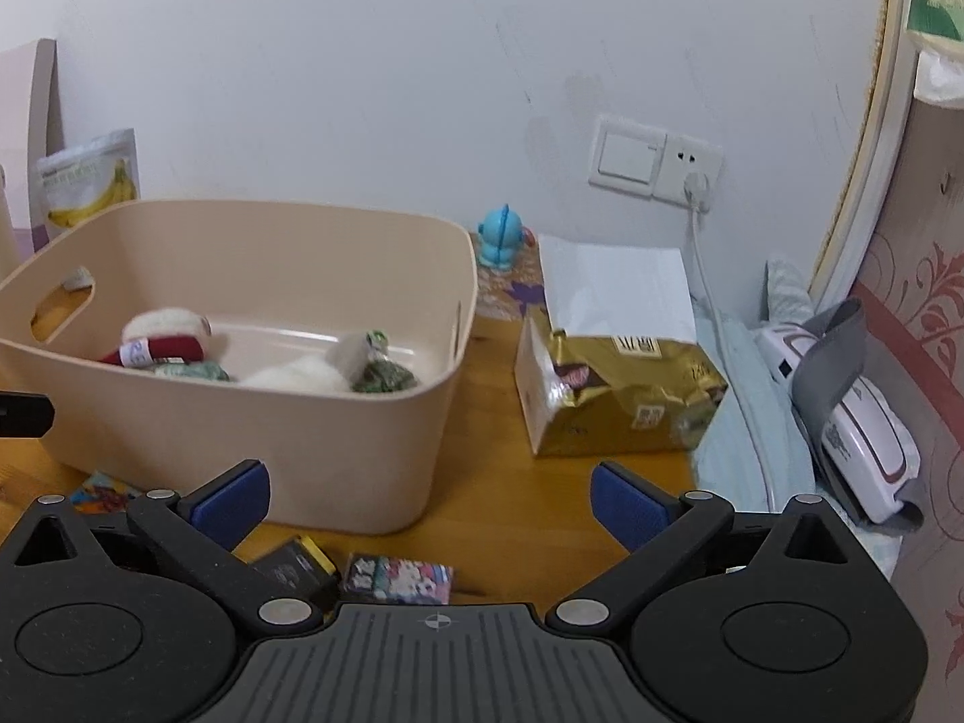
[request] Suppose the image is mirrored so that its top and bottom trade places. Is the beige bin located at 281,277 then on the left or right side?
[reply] Left
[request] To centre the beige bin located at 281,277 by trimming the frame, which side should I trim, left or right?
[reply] Right
